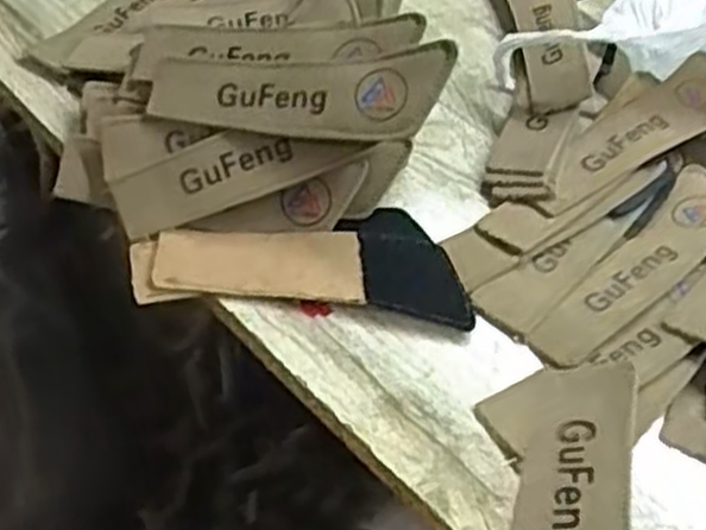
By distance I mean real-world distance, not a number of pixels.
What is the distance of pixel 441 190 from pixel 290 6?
147mm

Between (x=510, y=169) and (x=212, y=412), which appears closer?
(x=510, y=169)

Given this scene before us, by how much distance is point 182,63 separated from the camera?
49.0cm

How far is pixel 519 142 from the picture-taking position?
529 millimetres

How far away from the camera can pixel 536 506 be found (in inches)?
12.15

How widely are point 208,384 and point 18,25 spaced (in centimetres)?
41.3

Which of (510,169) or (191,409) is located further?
(191,409)

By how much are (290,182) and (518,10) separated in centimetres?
23.5

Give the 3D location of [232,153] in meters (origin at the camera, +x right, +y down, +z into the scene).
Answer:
(-0.061, -0.056, 0.469)

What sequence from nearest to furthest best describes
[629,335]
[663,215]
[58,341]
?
[629,335], [663,215], [58,341]

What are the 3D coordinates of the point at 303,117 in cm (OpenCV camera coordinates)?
(-2.4, -7.3, 46.1)

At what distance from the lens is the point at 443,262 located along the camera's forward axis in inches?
18.63

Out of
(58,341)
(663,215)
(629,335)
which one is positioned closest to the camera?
(629,335)

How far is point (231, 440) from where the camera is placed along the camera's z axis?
2.923ft

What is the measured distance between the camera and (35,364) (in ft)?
2.675

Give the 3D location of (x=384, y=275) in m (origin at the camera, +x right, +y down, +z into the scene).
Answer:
(0.016, 0.005, 0.463)

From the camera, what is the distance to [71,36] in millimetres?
574

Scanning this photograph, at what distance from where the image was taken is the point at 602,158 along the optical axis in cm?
51.4

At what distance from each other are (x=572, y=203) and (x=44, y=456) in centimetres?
55.4

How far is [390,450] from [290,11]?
0.914 ft

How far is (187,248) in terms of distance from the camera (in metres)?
0.469

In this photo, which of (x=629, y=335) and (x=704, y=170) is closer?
(x=629, y=335)

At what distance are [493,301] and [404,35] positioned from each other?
5.46 inches
